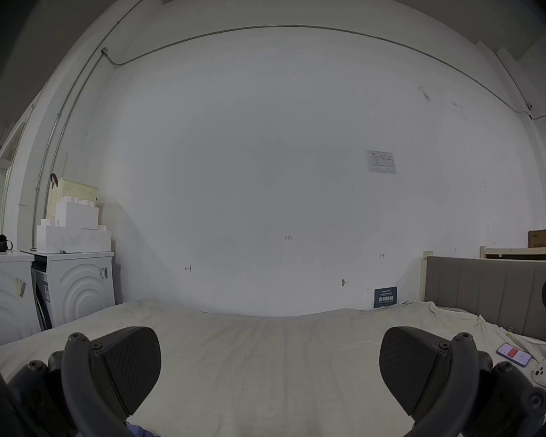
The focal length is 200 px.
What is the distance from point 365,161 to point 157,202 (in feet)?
4.841

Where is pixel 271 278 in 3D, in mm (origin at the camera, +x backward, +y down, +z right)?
(-1146, 359, -8)

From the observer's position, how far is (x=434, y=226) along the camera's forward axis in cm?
114.1

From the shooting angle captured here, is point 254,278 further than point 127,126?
No

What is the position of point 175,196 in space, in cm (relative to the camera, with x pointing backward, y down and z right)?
(-124.5, -15.6, -67.0)

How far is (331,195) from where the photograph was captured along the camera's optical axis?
1.203m

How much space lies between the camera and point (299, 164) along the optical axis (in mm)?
1237

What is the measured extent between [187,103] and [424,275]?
85.87 inches

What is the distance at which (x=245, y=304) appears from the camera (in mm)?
1126

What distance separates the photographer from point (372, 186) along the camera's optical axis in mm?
1201

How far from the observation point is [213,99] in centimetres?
133.6

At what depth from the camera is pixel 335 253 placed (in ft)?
3.786

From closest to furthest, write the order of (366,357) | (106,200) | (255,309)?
(366,357) < (255,309) < (106,200)

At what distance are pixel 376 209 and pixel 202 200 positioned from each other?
1.133 metres

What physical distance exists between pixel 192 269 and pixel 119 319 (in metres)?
0.562

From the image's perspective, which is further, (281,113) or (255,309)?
(281,113)

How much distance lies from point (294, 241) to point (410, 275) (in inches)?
33.78

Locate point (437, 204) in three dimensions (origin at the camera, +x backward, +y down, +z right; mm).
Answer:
(-1162, -130, 1248)

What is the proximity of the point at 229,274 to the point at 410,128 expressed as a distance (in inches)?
69.18

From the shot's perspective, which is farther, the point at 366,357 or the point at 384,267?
the point at 384,267

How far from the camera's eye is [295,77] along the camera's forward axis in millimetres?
1338

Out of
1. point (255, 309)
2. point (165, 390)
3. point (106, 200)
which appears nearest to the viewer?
point (165, 390)

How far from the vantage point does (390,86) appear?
1313 mm
